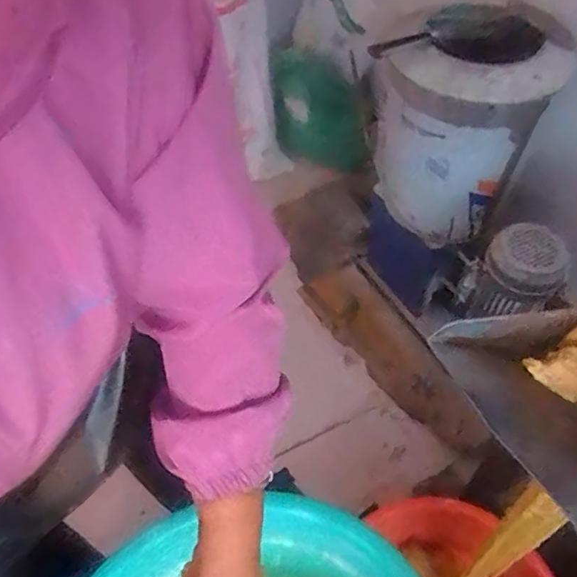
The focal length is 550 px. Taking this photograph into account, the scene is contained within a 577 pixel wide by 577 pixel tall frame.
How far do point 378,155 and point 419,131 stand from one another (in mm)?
267

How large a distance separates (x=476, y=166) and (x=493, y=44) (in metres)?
0.260

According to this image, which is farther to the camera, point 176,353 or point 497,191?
point 497,191

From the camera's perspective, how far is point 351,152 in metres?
1.680

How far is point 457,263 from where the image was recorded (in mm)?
1297

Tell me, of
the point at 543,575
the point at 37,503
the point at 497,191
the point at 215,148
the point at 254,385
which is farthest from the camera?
the point at 497,191

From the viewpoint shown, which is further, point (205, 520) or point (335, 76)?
point (335, 76)

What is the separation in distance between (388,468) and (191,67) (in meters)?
1.169

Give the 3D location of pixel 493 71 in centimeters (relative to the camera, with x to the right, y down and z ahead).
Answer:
(36.7, -38.8, 96.1)

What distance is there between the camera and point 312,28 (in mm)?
1689

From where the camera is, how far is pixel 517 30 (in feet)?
3.417

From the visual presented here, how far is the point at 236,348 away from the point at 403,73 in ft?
2.555

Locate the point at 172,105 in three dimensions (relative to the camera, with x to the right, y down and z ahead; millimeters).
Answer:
(-56, -89, 276)

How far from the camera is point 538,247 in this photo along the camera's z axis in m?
1.150

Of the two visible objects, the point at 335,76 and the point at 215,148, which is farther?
the point at 335,76

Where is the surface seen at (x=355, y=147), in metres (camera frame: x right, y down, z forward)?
(0.208, -0.430, 1.673)

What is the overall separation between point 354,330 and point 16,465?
3.982 ft

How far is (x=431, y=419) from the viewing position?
130.0 centimetres

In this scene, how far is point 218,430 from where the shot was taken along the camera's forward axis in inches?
15.46

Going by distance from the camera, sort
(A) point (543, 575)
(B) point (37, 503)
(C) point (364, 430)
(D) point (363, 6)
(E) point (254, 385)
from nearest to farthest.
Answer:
1. (E) point (254, 385)
2. (B) point (37, 503)
3. (A) point (543, 575)
4. (C) point (364, 430)
5. (D) point (363, 6)

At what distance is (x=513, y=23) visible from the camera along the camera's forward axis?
3.445 ft

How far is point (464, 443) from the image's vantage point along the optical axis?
123.1 cm

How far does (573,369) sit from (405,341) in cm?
113.9
